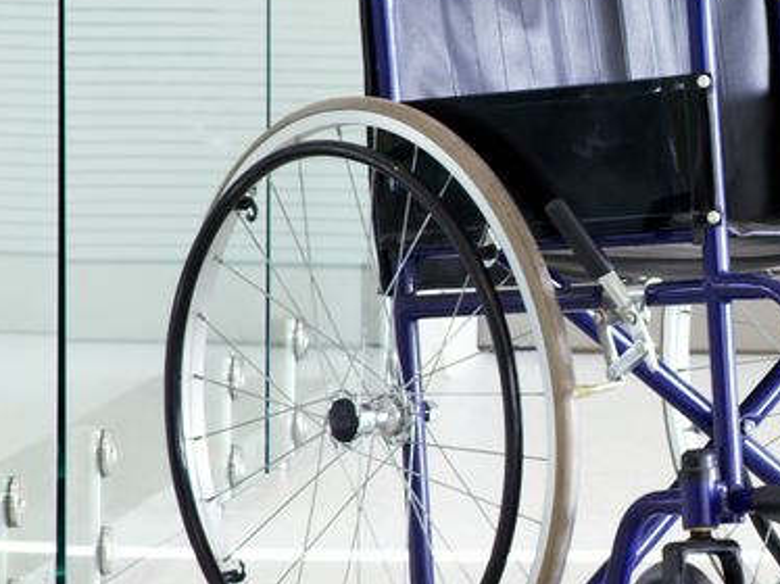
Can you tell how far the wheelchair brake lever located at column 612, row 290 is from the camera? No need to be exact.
3.1 m
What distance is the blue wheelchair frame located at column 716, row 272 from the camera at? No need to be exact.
3.1 m
